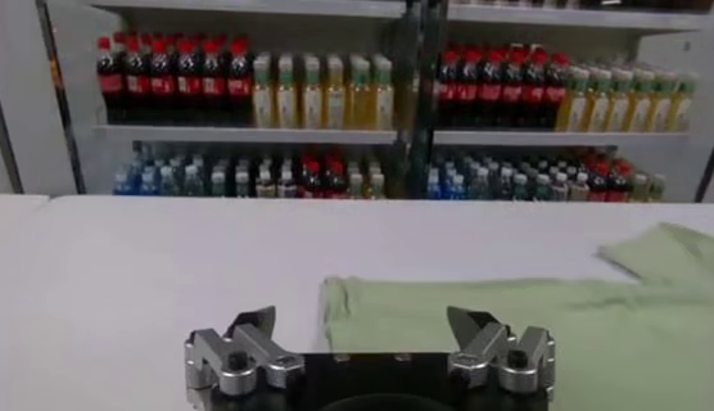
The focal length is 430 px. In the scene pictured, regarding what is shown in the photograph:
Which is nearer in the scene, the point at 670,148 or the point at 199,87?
the point at 199,87

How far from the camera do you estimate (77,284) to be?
1.275 feet

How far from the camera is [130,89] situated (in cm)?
116.6

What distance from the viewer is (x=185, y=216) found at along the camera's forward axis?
530mm

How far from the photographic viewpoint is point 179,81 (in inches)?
46.37

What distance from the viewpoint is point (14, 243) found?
445mm

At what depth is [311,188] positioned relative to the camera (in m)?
1.322

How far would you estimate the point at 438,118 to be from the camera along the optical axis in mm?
1320

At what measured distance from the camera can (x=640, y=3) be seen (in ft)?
4.337

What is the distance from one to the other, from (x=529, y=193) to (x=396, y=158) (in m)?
0.498

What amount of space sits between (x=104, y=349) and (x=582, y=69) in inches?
58.15

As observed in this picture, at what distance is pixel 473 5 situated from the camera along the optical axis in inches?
47.80

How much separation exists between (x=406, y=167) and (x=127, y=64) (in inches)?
32.94

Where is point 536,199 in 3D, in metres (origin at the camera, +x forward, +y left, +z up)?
(1.445, -0.598, 0.019)

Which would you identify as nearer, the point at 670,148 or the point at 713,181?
the point at 713,181

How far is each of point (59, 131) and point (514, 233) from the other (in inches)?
74.92

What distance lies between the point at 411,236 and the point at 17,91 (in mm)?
1897

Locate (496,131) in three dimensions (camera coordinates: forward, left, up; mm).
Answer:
(1321, -425, 226)

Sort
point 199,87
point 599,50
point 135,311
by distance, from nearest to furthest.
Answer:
point 135,311 → point 199,87 → point 599,50

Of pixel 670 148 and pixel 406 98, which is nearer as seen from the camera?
pixel 406 98

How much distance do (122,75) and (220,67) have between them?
0.883 ft

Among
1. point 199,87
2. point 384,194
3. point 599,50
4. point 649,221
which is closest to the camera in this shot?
point 649,221

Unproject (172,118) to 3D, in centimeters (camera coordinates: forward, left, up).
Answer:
(121.6, 54.0, 25.3)
